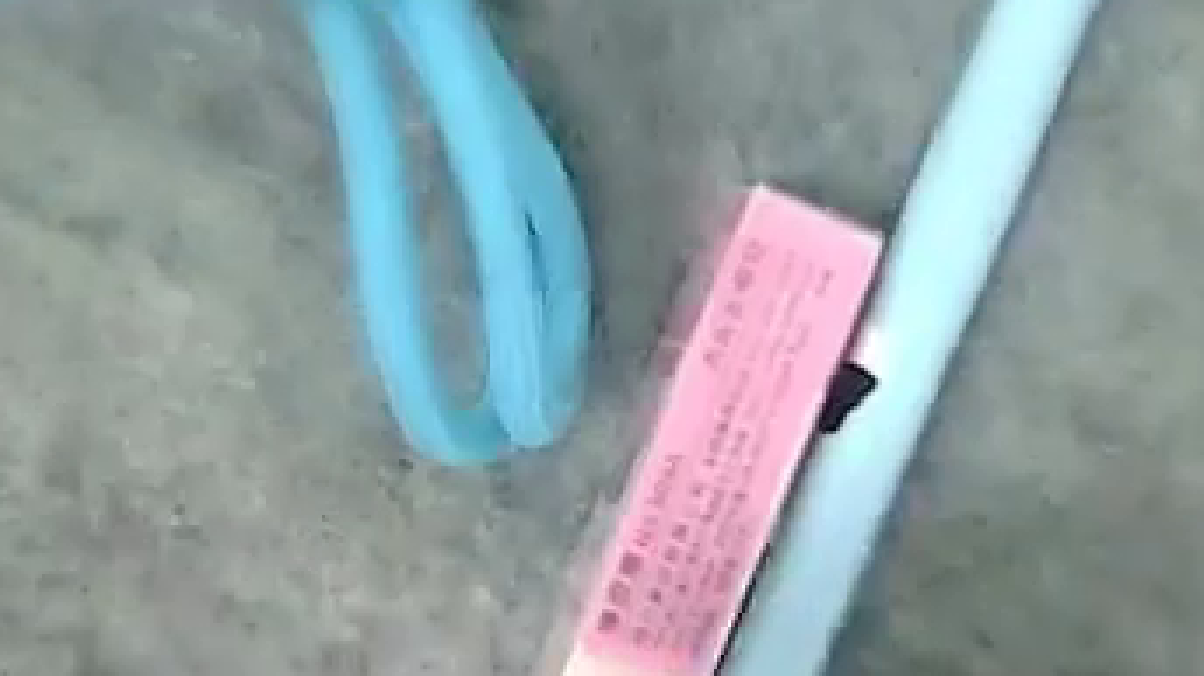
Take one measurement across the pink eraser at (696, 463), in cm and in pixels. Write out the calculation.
True size ≈ 1.6 cm
Endpoints: (649, 444), (785, 500)
Size in pixels = √((785 - 649)² + (500 - 444)²) = 147 px
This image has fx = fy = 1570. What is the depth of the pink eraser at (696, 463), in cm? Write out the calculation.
Distance = focal length × true size / size in pixels = 1570 × 1.6 / 147 = 17.1 cm
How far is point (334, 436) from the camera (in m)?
0.17
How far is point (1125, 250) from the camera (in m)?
0.18
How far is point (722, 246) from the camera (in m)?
0.17
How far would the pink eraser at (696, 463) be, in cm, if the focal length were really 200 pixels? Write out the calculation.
Distance = focal length × true size / size in pixels = 200 × 1.6 / 147 = 2.2 cm
